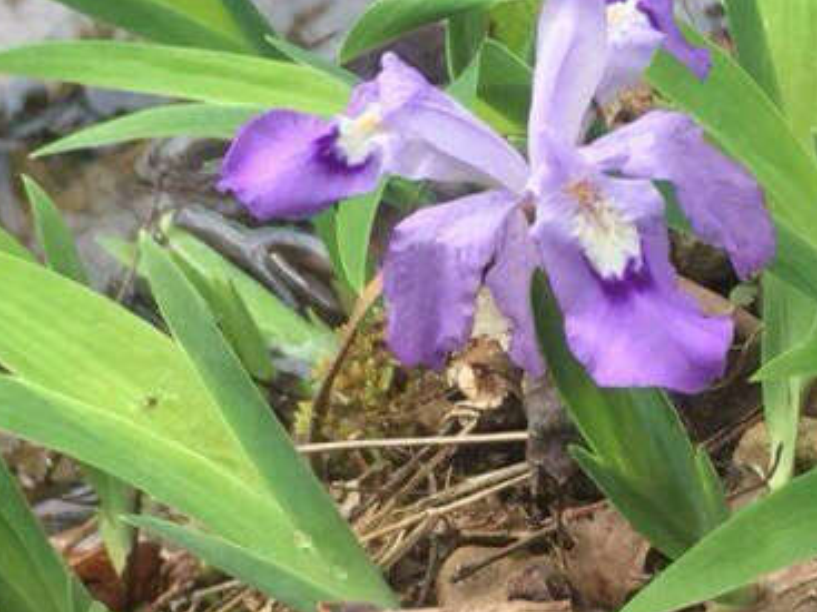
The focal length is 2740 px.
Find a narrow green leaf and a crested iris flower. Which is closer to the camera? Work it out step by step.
Narrow green leaf: at (172, 74), depth ≈ 31.6 cm
Crested iris flower: at (539, 192), depth ≈ 27.0 cm
Compare the depths: 27.0 < 31.6
Closer: crested iris flower
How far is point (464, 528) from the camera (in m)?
0.346
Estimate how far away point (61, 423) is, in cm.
31.4
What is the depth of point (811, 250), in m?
0.302
